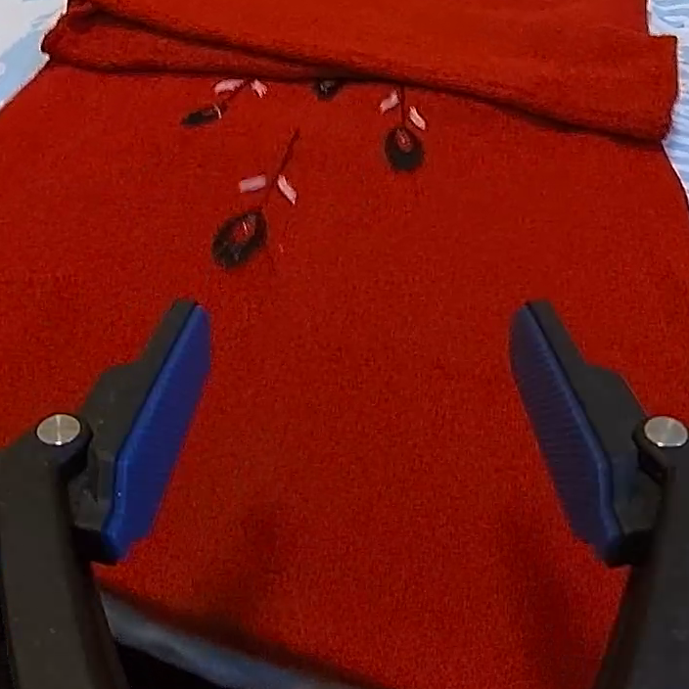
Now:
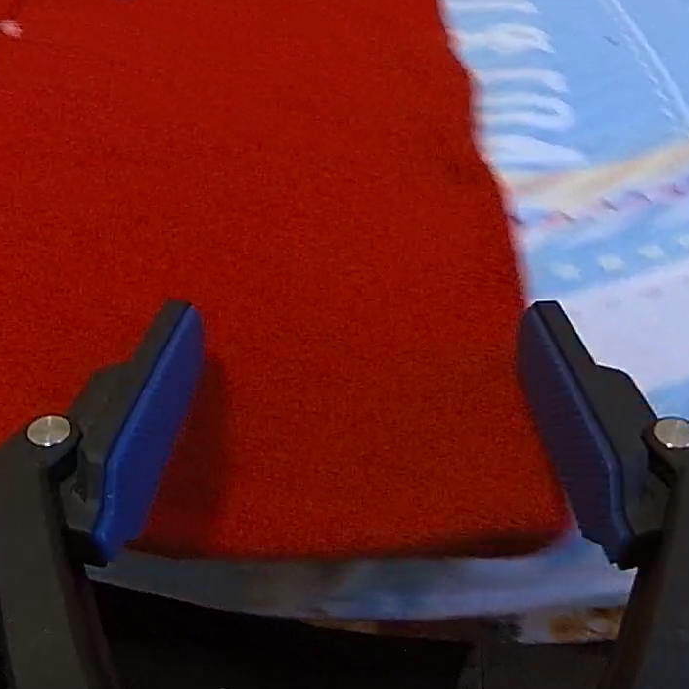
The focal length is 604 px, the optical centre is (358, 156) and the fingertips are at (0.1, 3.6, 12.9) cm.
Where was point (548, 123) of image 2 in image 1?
out of view
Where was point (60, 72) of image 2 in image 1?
[355, 258]
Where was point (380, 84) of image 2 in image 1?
[663, 314]
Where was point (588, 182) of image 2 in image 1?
out of view
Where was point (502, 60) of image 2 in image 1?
out of view
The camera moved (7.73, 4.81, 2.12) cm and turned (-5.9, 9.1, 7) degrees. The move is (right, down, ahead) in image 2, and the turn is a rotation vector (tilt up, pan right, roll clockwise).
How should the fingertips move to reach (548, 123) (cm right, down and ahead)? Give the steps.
In image 1: out of view, so can't triangulate
Estimated depth ≈ 19.2 cm
Right of the camera ≈ 6.3 cm
Down from the camera ≈ -1.1 cm
Offset = (right, down, depth) − fingertips = (6.3, -1.1, 19.2) − (0.1, 3.6, 12.9) = (6.2, -4.7, 6.3) cm
Between the fingers? no
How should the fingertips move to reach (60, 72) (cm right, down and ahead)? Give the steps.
In image 1: (355, 258)
Lens distortion: too large to triangulate
Estimated depth ≈ 19.7 cm
Right of the camera ≈ -10.7 cm
Down from the camera ≈ -3.0 cm
Offset = (right, down, depth) − fingertips = (-10.7, -3.0, 19.7) − (0.1, 3.6, 12.9) = (-10.8, -6.6, 6.8) cm
Between the fingers? no
